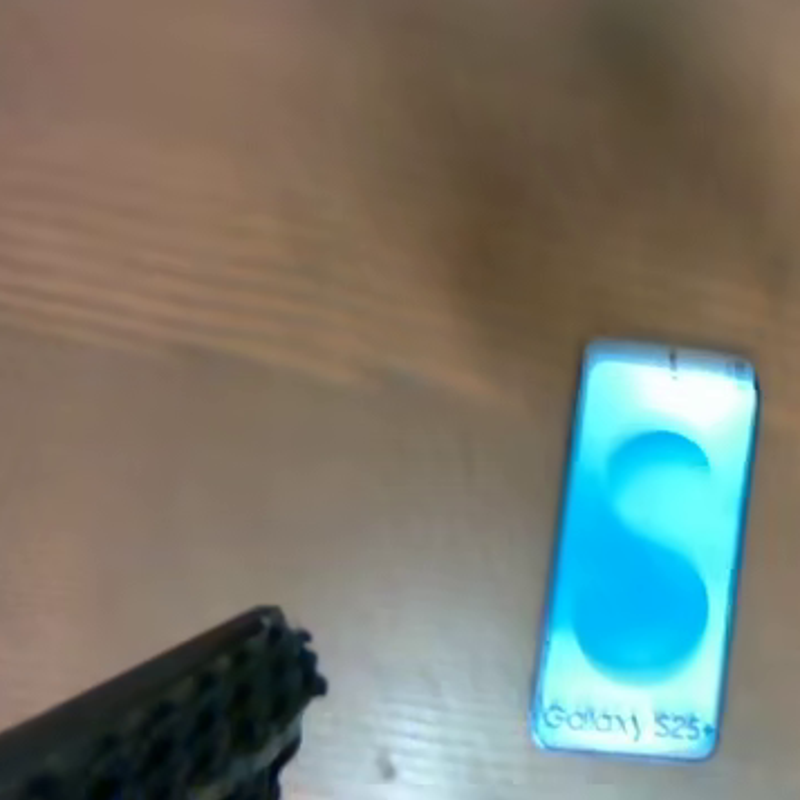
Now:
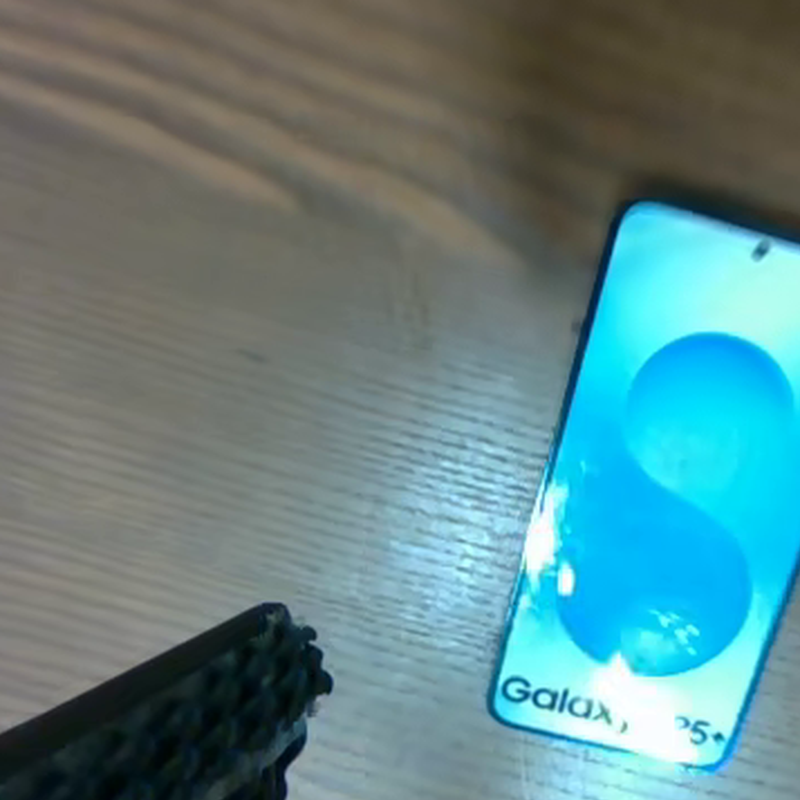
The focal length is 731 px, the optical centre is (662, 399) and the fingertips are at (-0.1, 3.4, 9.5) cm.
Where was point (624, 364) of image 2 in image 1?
[601, 459]
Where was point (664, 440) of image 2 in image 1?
[633, 505]
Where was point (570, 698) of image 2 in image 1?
[595, 716]
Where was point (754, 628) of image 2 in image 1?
[713, 633]
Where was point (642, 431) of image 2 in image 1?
[619, 502]
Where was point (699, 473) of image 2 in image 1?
[659, 524]
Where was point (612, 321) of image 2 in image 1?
[590, 432]
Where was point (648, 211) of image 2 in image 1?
[599, 350]
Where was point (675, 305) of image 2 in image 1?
[627, 416]
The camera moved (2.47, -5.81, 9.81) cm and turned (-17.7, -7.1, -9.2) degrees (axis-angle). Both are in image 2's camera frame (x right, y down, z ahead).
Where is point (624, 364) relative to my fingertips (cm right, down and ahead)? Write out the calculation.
In image 1: (601, 459)
Lens distortion: small
Without the rotation = (601, 459) rotated by (17.7, 7.1, 9.2) degrees = (701, 228)
Parallax in y = 228 - 364 = -136 px
Pixels from centre = 228 - 399 = -171 px
Depth = (focal length · move down - pixels from centre · move ahead) / parallax = (731 · (-5.81) - (-171) · 9.81) / (-136) = (-4247.11 - (-1677.51)) / (-136) = -2569.6 / (-136) = 18.9 cm
Right of the camera = (x - centre x) · depth / focal length = (624 - 662) · 18.9 / 731 = -1.0 cm
Down from the camera = (y - centre y) · depth / focal length = (364 - 399) · 18.9 / 731 = -0.9 cm
Offset = (right, down, depth) - fingertips = (-1.0, -0.9, 18.9) - (-0.1, 3.4, 9.5) = (-0.9, -4.3, 9.4) cm
Would the fingertips close on that exact spot? no
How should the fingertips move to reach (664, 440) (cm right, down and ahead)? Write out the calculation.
In image 1: (633, 505)
Lens distortion: small
Without the rotation = (633, 505) rotated by (17.7, 7.1, 9.2) degrees = (726, 279)
Parallax in y = 279 - 440 = -161 px
Pixels from centre = 279 - 399 = -120 px
Depth = (focal length · move down - pixels from centre · move ahead) / parallax = (731 · (-5.81) - (-120) · 9.81) / (-161) = (-4247.11 - (-1177.2)) / (-161) = -3069.91 / (-161) = 19.1 cm
Right of the camera = (x - centre x) · depth / focal length = (664 - 662) · 19.1 / 731 = 0.1 cm
Down from the camera = (y - centre y) · depth / focal length = (440 - 399) · 19.1 / 731 = 1.1 cm
Offset = (right, down, depth) - fingertips = (0.1, 1.1, 19.1) - (-0.1, 3.4, 9.5) = (0.2, -2.3, 9.6) cm
Would the fingertips close on that exact spot? no
